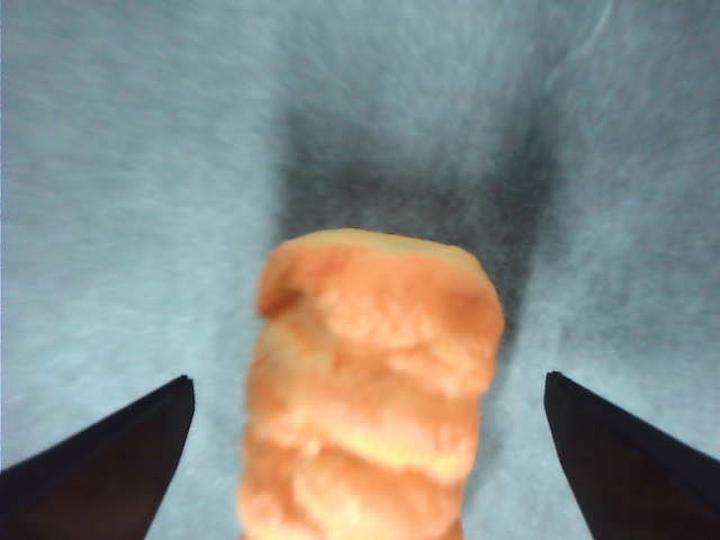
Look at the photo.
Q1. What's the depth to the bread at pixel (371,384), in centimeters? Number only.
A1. 10.4

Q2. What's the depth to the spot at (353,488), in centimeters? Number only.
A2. 10.6

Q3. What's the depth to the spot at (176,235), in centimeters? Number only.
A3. 15.1

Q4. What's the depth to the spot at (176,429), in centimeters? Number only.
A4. 11.3

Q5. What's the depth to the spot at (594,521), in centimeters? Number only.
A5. 10.1

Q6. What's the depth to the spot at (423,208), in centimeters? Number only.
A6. 13.6

